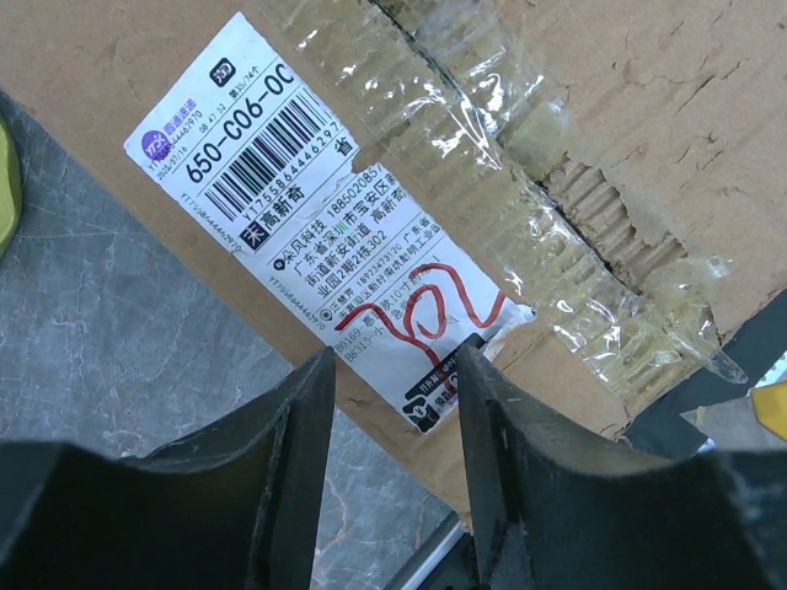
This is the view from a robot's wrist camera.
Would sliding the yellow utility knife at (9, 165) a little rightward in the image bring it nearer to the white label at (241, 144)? Yes
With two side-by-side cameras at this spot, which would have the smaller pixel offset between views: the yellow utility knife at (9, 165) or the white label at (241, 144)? The yellow utility knife
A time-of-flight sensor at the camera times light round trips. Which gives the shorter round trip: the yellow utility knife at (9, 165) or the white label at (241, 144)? The white label
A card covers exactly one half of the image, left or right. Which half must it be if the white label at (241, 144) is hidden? Left
